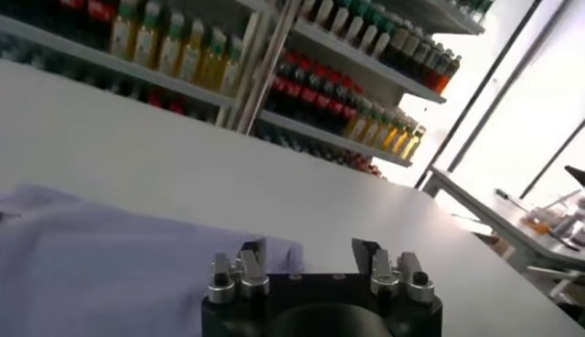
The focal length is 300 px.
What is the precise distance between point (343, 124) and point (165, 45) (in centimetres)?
79.1

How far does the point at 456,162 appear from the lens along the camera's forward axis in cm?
261.6

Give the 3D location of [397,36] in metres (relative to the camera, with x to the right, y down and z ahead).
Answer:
(0.452, -0.591, 1.296)

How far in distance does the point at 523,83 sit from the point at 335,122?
2.015 metres

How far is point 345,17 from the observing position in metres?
1.184

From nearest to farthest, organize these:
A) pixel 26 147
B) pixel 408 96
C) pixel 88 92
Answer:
pixel 26 147 < pixel 88 92 < pixel 408 96

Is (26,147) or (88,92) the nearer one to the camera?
(26,147)

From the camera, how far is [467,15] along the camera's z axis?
1.361 m

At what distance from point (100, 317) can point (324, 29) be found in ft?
4.007

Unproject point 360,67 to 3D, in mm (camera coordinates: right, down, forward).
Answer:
(369, -573, 1631)

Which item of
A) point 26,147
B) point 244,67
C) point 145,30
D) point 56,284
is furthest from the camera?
point 244,67

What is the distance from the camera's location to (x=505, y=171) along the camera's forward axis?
287.6 centimetres

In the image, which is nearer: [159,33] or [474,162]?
[159,33]

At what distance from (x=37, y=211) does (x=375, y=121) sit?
133.4 cm

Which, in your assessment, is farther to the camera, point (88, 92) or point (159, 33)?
point (159, 33)

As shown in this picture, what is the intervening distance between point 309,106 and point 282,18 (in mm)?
396

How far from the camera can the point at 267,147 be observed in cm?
66.0

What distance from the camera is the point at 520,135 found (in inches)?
105.39

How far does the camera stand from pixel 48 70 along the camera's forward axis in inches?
40.17

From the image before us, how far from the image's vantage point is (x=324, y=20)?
46.32 inches

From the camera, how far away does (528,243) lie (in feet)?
3.236

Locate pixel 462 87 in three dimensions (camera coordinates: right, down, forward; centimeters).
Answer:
(118.2, -59.7, 208.8)

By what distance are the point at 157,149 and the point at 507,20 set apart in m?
2.357
